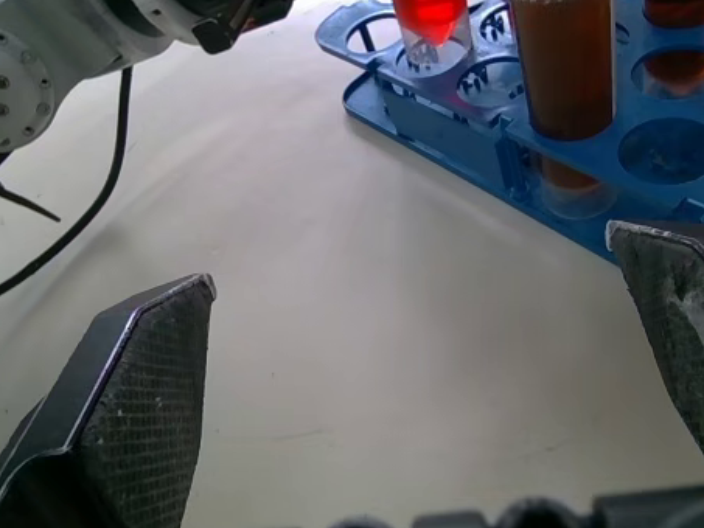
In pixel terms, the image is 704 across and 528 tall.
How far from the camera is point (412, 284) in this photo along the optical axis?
235mm

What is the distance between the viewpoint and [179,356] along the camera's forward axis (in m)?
0.09

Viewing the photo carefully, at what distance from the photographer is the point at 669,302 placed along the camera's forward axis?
0.08m

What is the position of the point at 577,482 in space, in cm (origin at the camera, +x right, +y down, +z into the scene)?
(6.5, 6.3, 17.6)

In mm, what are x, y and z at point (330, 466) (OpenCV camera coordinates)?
(-7, 66, 201)

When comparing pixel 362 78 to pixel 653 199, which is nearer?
pixel 653 199

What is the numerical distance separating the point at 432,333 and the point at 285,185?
0.11 m

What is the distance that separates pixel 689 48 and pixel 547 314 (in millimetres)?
104

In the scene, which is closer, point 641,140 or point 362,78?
point 641,140

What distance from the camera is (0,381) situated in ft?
0.87

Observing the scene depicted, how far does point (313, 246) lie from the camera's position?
0.853 ft

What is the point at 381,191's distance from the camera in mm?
270

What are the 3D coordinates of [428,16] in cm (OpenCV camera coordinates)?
(2.8, -9.2, 22.4)

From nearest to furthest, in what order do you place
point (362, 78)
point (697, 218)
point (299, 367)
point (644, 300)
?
1. point (644, 300)
2. point (697, 218)
3. point (299, 367)
4. point (362, 78)

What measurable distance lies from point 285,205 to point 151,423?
210 millimetres

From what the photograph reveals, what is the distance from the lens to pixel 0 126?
237 millimetres

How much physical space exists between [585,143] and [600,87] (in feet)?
0.06

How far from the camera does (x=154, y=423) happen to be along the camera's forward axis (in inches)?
2.99

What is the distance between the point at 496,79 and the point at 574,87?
56 millimetres

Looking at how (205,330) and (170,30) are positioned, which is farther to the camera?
(170,30)

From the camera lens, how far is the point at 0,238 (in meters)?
0.32

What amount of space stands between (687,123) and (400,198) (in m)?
0.12

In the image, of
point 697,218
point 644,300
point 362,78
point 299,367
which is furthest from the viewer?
point 362,78
